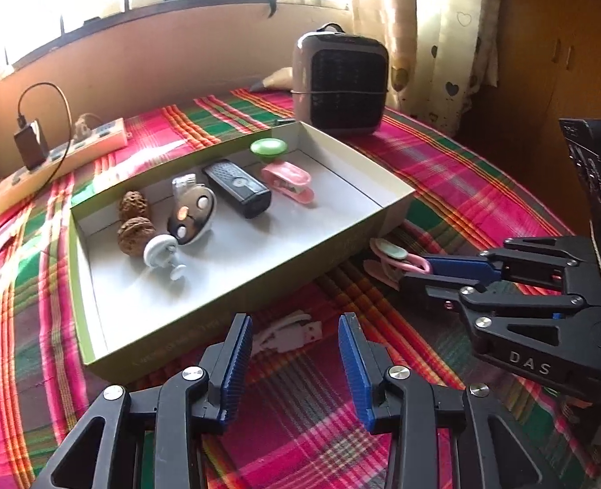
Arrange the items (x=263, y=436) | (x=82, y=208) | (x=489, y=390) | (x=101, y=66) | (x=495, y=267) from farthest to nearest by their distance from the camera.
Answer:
(x=101, y=66) > (x=82, y=208) > (x=495, y=267) > (x=263, y=436) > (x=489, y=390)

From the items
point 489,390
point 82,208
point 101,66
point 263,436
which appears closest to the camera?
point 489,390

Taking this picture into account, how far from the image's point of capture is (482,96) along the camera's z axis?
0.728 m

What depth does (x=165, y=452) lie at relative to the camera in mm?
43

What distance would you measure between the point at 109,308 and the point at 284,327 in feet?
0.385

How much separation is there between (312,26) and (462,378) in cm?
71.2

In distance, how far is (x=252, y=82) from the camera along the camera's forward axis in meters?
0.537

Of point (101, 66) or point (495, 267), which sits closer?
point (495, 267)

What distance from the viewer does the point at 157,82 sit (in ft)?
1.394

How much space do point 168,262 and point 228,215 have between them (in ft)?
0.213

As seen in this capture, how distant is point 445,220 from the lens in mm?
227

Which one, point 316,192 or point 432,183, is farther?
point 432,183

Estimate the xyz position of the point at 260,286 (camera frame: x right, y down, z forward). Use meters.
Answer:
(-0.020, 0.021, 0.136)

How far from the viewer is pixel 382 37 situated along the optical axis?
43.8cm

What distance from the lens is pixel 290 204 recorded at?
0.738 ft

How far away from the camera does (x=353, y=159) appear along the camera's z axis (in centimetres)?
23.2

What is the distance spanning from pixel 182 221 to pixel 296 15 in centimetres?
58.8

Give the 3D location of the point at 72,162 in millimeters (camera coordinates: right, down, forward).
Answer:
(-311, -115, 265)

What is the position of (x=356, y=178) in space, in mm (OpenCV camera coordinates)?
(51, -60, 241)

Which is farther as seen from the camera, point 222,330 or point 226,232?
point 226,232

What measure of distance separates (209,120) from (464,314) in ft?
1.284

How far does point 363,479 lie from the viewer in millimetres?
94

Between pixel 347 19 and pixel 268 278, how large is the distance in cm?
73.1
